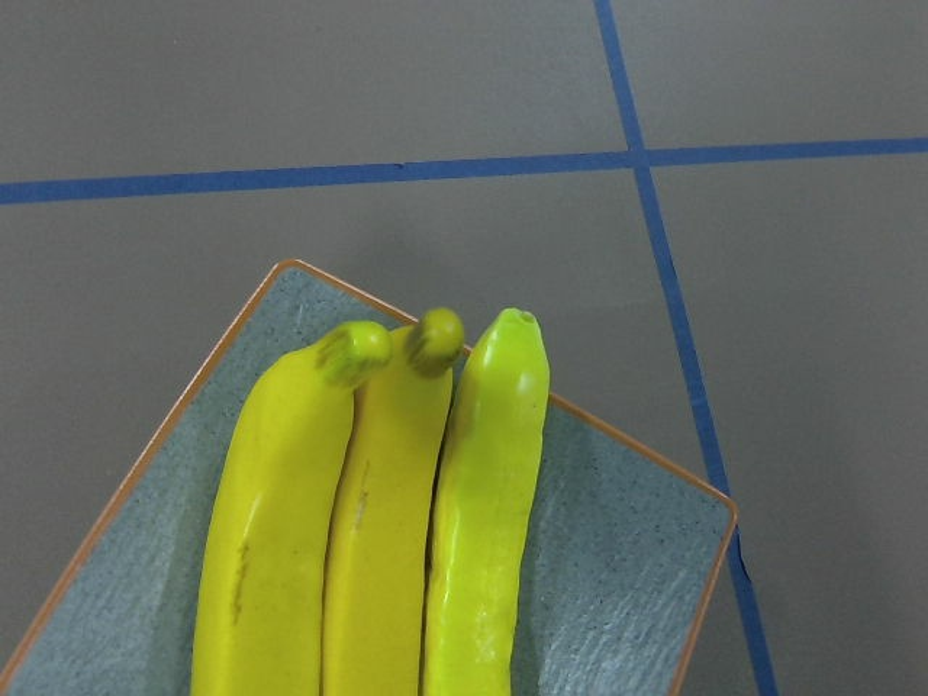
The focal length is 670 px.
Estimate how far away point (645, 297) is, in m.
0.359
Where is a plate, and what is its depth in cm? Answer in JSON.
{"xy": [630, 535], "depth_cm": 27.0}
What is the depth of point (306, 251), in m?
0.326
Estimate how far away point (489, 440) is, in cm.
23.5
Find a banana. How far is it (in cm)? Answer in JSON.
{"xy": [258, 609], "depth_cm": 21.5}
